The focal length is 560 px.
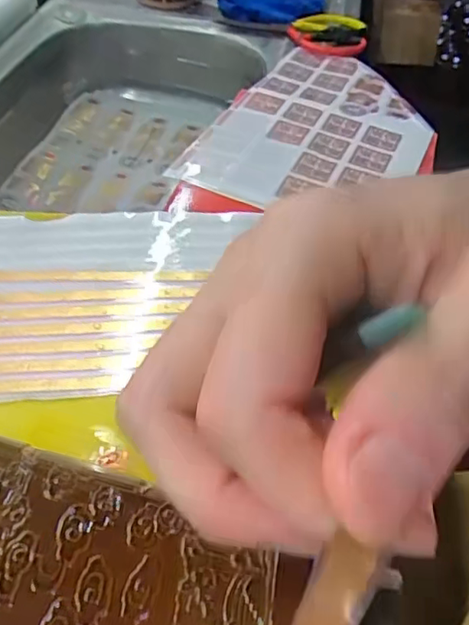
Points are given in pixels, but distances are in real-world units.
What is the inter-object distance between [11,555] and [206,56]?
2.397 ft

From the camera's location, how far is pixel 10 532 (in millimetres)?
173

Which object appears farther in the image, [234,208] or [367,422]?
[234,208]

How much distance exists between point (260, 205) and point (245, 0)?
438 millimetres

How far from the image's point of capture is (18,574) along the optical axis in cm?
16.7

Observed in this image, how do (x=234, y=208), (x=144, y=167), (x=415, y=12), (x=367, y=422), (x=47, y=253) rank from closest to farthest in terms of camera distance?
1. (x=367, y=422)
2. (x=47, y=253)
3. (x=234, y=208)
4. (x=144, y=167)
5. (x=415, y=12)

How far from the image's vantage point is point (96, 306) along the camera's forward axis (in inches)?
15.83

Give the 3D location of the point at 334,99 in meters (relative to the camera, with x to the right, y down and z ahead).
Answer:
(0.115, -0.244, 0.637)

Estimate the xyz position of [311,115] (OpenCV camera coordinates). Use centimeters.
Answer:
(8.2, -20.9, 59.3)

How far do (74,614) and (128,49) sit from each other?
0.752 m

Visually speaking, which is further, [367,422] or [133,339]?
[133,339]

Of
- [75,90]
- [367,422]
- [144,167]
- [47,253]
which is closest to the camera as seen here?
[367,422]

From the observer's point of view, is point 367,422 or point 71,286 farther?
point 71,286

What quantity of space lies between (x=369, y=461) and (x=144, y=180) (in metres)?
0.625

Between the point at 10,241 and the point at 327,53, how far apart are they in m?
0.473

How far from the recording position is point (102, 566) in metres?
0.174

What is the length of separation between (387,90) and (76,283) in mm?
455

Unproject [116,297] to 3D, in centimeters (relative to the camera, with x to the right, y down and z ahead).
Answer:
(-8.5, -1.1, 40.7)

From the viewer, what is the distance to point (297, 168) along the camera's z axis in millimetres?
536

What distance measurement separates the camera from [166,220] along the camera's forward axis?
0.459 m

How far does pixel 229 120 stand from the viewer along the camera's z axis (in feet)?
1.918

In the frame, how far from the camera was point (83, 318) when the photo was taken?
39.3 cm

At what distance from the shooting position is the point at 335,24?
0.755 meters
